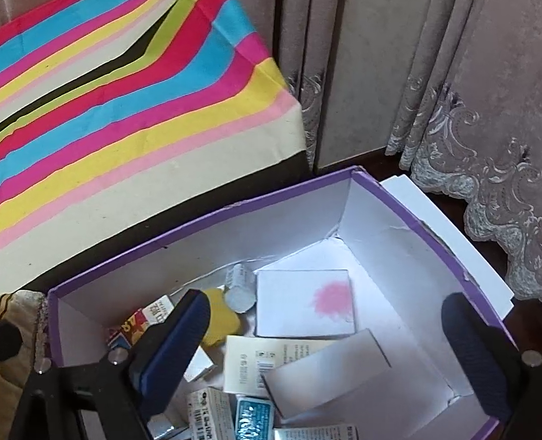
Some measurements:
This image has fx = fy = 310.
[INFO] the surface at 327,296 camera depth (m): 0.273
[INFO] the surface at 388,93 camera depth (m): 0.817
[INFO] the surface at 389,306 camera depth (m): 0.299
[INFO] the surface at 387,340 camera depth (m): 0.279
[INFO] the surface at 486,182 camera depth (m): 0.722
[INFO] the surface at 368,143 camera depth (m): 0.970
